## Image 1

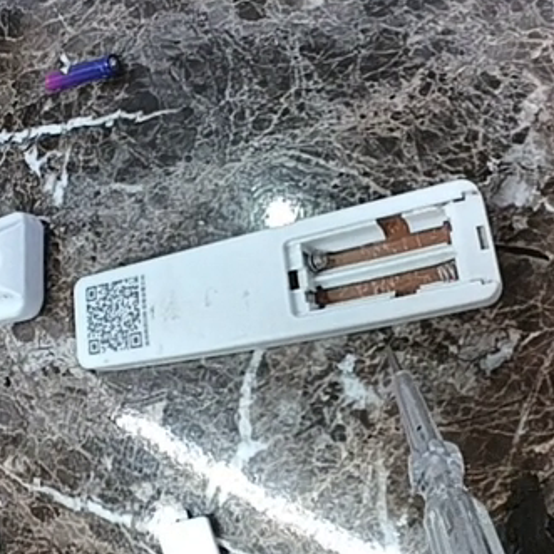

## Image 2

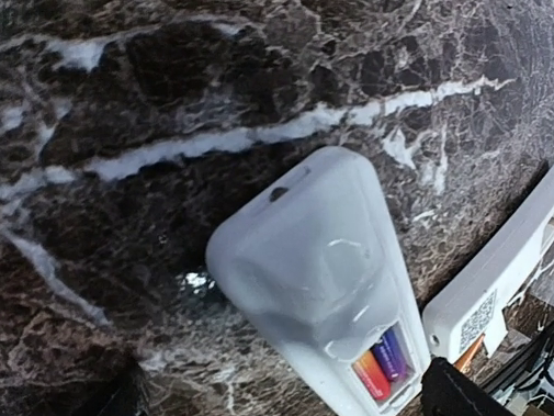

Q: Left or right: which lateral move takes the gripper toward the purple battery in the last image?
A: right
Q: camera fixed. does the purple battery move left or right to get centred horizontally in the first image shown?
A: right
